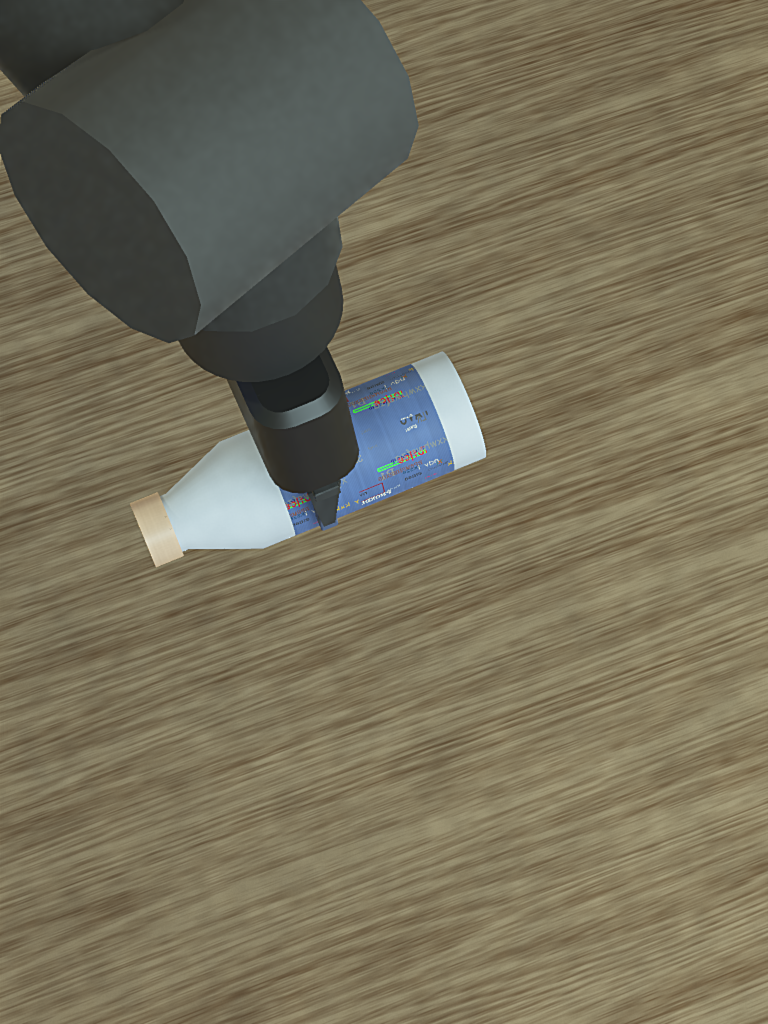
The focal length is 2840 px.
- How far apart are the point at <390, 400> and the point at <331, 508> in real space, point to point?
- roughly 0.2 feet
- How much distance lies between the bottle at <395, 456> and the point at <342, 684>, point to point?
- roughly 3.0 feet
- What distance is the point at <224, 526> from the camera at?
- roughly 4.0 feet
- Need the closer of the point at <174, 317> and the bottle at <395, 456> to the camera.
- the point at <174, 317>
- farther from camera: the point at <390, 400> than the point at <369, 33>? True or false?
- true
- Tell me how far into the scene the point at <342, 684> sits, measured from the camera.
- roughly 7.0 feet
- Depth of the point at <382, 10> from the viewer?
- roughly 8.2 feet
